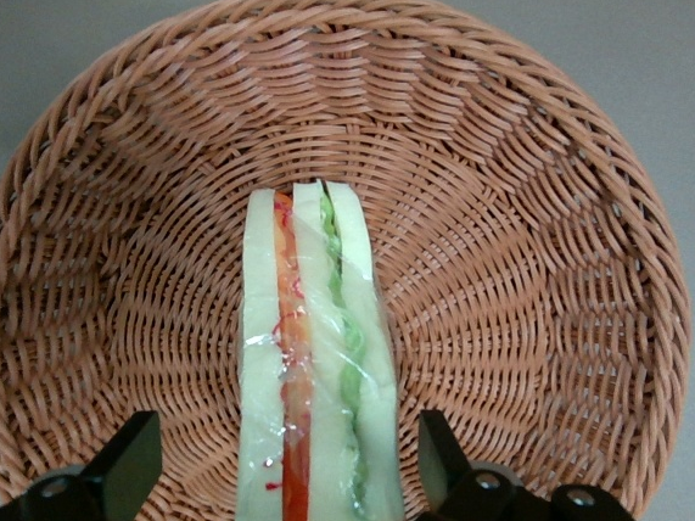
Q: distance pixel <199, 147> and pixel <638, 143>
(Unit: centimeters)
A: 20.9 centimetres.
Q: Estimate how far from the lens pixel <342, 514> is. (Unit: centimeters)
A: 12.4 centimetres.
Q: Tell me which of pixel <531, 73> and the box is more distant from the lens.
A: Not found.
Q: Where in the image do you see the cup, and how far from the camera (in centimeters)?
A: Not in frame.
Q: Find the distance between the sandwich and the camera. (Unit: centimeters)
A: 13.9 centimetres.
